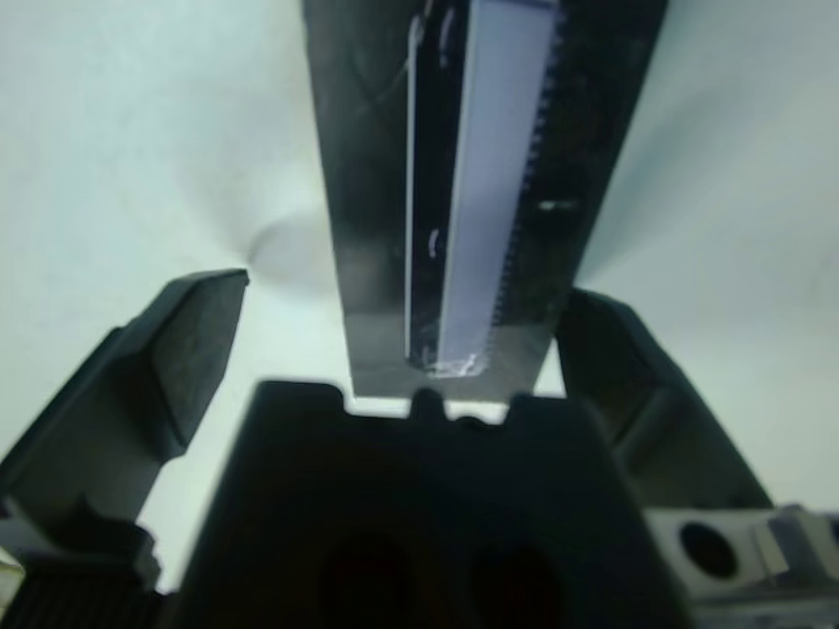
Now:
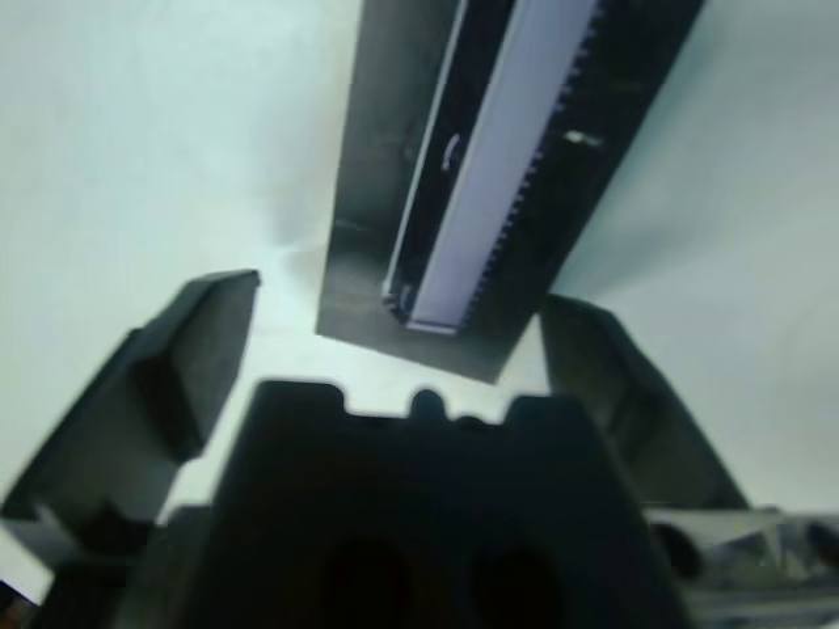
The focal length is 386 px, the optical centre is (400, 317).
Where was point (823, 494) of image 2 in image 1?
out of view
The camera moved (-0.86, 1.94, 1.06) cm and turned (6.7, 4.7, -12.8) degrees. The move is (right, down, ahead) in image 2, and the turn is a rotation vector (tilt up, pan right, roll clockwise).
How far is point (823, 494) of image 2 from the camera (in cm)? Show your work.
Same point in image 1: out of view, so can't triangulate
Depth ≈ 16.6 cm
